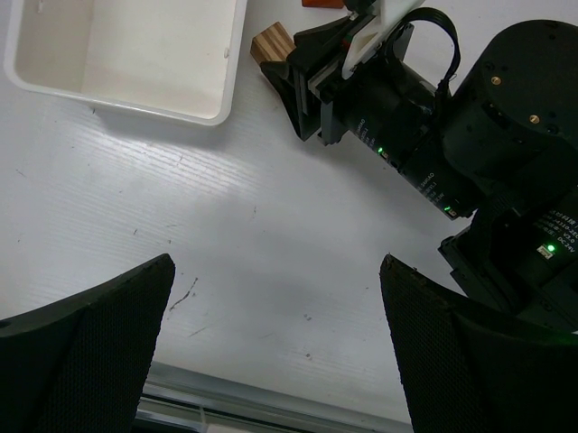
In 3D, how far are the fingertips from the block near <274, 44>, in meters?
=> 0.23 m
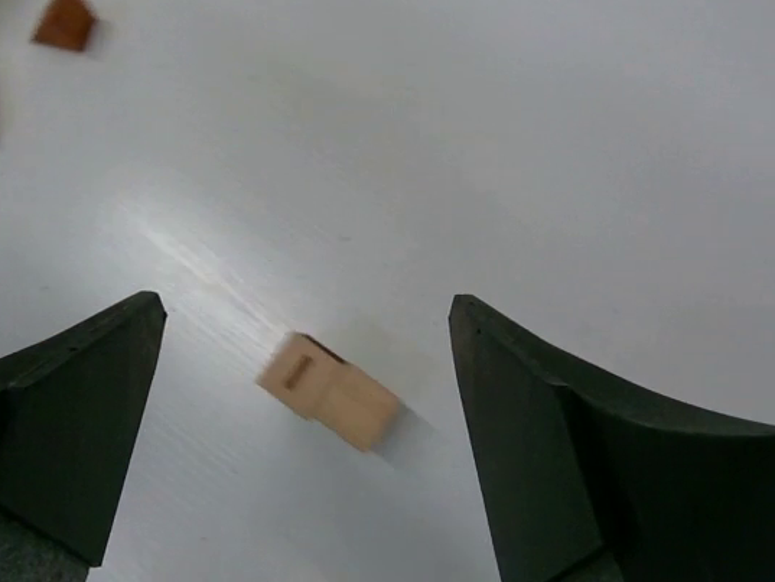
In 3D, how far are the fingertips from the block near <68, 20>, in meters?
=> 0.32 m
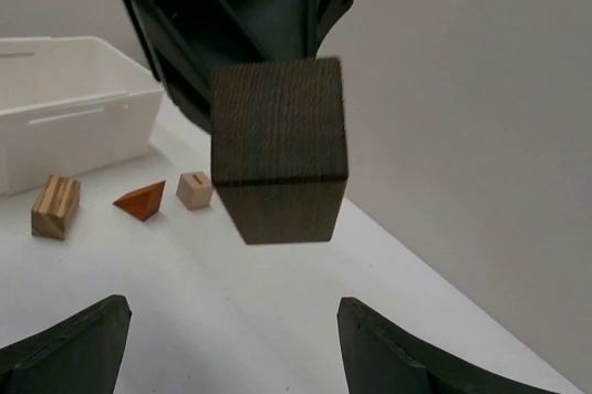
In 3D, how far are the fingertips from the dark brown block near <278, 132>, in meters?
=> 0.07 m
